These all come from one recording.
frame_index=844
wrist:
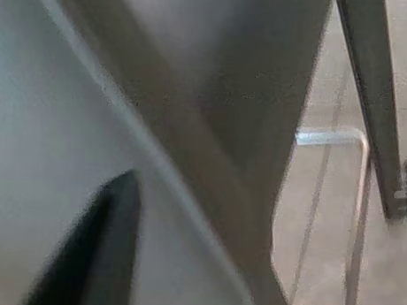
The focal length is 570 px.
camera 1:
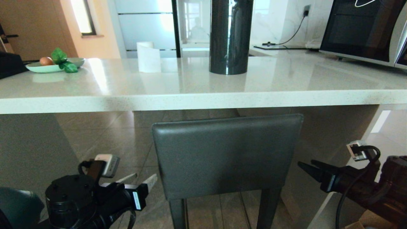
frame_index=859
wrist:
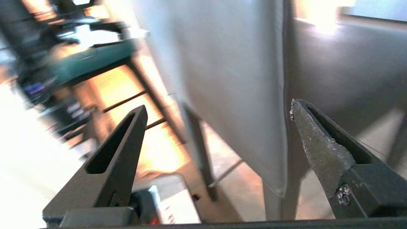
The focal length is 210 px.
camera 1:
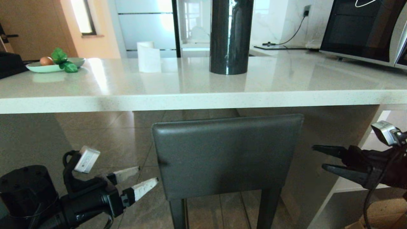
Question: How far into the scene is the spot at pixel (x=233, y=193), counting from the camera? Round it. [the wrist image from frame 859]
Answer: 0.81 meters.

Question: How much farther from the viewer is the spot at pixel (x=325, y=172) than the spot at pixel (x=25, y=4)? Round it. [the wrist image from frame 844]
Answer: 0.77 meters.

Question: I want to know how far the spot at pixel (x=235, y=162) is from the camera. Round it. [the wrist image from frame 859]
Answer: 0.91 meters.

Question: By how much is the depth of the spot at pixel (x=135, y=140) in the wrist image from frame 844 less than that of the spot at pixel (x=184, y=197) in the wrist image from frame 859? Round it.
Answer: 0.43 meters.

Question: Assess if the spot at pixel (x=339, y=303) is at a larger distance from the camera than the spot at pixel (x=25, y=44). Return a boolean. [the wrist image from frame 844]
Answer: True

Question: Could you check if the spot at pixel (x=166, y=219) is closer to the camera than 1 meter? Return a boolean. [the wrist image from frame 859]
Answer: True

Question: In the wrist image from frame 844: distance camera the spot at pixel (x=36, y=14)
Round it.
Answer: 0.12 meters.

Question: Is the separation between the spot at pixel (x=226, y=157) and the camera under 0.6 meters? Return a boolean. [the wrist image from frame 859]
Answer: False

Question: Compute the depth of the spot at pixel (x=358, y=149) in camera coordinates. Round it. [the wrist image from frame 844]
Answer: 0.91 meters.

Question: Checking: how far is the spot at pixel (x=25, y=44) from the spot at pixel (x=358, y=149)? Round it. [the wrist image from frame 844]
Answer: 0.83 meters.

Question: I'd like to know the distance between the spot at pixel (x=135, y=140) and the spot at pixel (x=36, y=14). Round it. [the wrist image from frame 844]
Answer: 0.04 meters.

